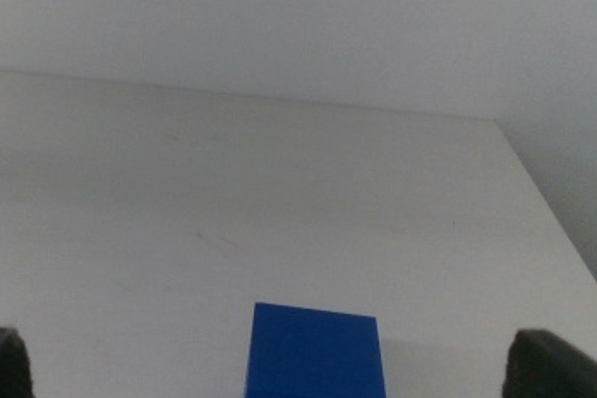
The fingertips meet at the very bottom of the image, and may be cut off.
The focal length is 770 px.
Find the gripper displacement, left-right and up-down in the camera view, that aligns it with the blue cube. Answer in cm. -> Move the gripper 2.4 cm right and 8.8 cm down.
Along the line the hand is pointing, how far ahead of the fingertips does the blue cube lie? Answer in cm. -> Roughly 12.6 cm.
